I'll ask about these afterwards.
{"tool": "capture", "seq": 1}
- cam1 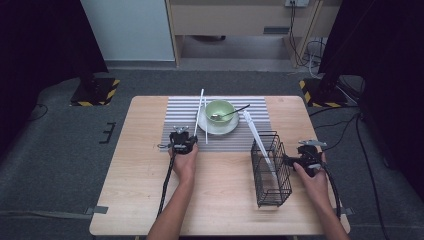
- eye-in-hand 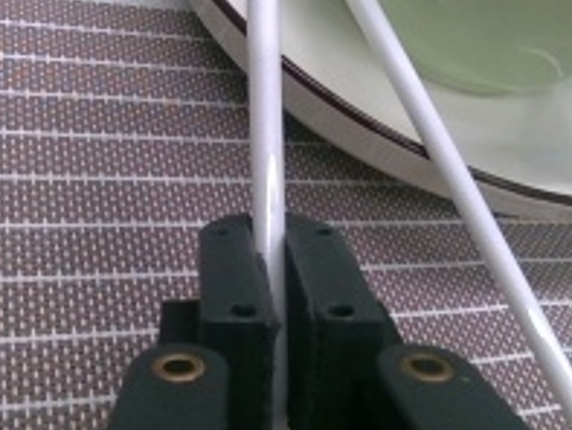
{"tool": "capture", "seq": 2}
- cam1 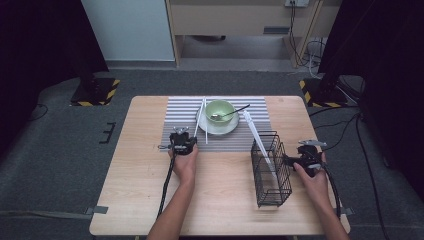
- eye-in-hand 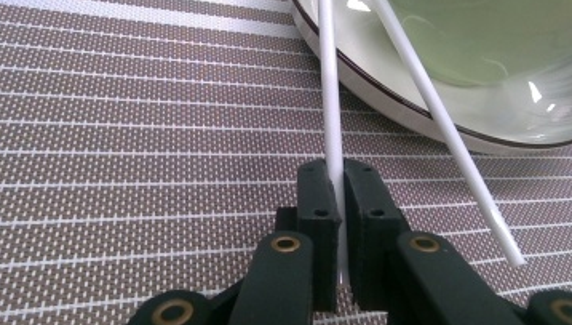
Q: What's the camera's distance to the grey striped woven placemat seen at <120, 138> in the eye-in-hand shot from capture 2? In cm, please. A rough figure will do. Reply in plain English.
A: Looks like 13 centimetres.
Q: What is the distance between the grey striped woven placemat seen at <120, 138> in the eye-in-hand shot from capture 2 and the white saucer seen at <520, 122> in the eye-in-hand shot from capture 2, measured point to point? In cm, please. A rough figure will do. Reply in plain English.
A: Around 19 centimetres, point to point.
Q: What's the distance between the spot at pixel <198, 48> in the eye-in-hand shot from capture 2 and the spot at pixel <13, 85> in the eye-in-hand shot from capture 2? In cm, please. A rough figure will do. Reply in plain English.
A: 7 centimetres
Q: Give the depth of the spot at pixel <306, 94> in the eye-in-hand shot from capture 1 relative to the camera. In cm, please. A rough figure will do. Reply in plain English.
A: It's about 14 centimetres away.
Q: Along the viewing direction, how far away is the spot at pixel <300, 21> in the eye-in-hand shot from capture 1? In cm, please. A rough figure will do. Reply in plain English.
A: I'd say 19 centimetres.
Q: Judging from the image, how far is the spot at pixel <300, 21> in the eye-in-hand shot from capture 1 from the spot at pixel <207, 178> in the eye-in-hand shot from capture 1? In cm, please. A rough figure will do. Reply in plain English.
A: Around 7 centimetres.
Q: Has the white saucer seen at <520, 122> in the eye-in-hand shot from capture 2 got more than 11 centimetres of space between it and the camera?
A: yes
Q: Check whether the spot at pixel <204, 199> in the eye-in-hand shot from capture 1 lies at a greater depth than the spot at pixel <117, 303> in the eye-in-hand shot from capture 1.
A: yes
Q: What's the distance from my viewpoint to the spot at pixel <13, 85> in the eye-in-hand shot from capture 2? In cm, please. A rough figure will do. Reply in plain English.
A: Roughly 13 centimetres.
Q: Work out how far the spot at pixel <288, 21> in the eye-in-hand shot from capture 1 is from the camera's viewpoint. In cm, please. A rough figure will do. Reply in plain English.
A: It's 19 centimetres away.
